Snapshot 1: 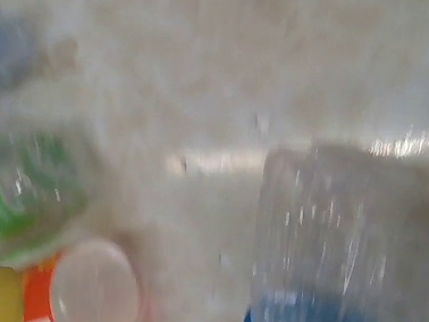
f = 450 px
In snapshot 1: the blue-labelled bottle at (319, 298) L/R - right
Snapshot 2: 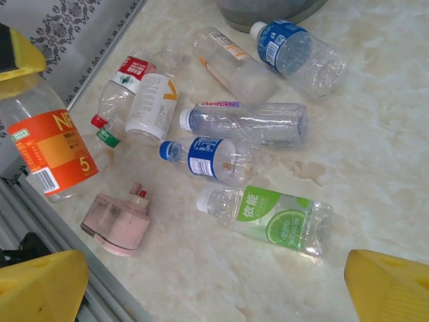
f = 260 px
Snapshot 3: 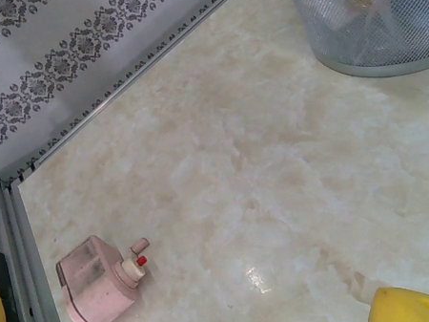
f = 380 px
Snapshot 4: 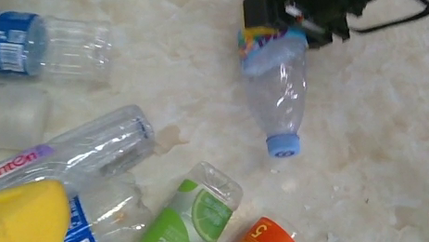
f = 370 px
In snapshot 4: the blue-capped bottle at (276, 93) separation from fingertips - 285 mm
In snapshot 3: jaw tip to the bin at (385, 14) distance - 375 mm
